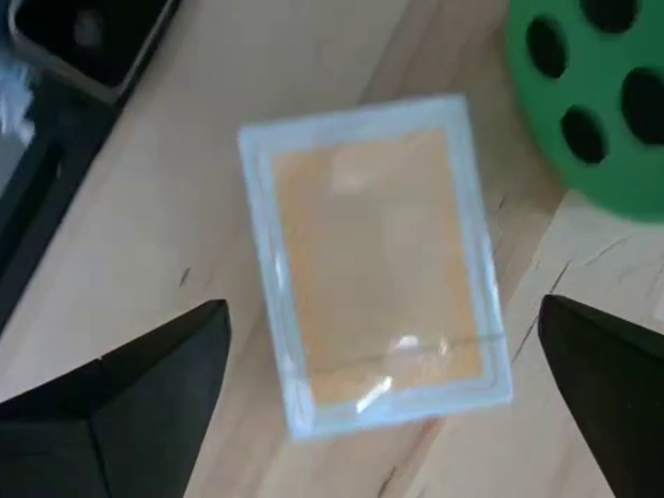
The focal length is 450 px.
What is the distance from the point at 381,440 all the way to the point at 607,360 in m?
0.085

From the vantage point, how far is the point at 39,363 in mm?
145

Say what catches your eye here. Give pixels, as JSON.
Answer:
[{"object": "clear-wrapped card box", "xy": [376, 263]}]

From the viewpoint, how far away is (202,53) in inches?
5.63

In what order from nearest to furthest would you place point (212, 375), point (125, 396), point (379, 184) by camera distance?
point (125, 396)
point (212, 375)
point (379, 184)

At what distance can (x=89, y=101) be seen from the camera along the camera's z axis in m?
0.140

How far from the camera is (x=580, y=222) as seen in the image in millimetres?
145

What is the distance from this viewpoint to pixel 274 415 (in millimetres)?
146

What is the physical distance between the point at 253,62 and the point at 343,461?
0.431ft

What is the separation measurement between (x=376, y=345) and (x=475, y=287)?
0.032 m

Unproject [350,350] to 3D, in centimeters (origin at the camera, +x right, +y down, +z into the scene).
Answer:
(0.5, 2.9, 12.7)

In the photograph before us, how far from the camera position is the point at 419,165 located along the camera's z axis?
125 mm

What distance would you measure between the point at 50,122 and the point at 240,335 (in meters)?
0.088

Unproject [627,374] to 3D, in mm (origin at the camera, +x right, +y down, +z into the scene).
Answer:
(52, 22, 76)

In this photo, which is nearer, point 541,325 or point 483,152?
point 541,325

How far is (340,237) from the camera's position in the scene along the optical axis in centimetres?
12.6

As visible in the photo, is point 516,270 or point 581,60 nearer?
point 581,60

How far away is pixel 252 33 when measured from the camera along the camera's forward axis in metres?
0.143
